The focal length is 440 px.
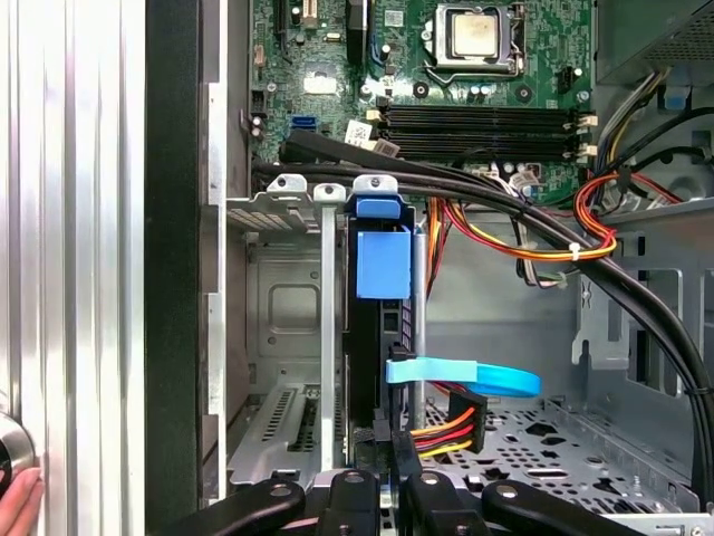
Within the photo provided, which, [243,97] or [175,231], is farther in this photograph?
[243,97]

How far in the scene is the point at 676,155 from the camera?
330mm

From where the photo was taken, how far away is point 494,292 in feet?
1.097

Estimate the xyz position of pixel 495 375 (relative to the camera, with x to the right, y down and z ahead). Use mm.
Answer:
(53, 39, 167)

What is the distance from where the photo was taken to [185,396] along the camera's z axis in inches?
6.05

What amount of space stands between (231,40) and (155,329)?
0.630ft

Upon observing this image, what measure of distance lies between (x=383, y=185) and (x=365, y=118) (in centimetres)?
16.0

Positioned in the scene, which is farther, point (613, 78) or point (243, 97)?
point (613, 78)

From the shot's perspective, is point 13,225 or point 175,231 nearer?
point 175,231

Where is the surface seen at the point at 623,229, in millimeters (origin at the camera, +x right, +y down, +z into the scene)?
(173, -29, 284)

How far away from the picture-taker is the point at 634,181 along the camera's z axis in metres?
0.302

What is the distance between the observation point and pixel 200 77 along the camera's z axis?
155 mm

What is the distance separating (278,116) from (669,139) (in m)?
0.293

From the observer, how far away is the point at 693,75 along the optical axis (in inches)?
12.27

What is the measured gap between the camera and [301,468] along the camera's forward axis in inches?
7.44

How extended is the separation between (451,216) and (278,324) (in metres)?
0.149

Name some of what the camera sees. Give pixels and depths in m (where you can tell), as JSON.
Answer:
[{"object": "disk", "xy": [379, 269], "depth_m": 0.171}, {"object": "blue cable", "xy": [469, 379]}]

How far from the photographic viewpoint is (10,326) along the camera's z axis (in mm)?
320
